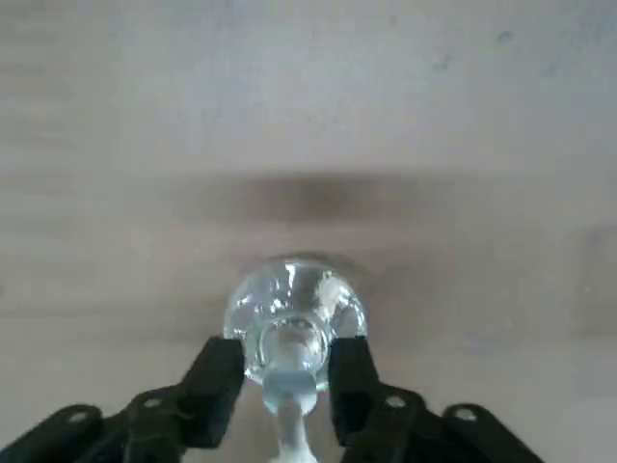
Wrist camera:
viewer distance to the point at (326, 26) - 20.5 cm.
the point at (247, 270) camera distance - 24.2 cm.
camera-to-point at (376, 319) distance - 24.9 cm.
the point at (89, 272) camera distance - 24.4 cm.
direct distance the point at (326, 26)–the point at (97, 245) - 19.3 cm.
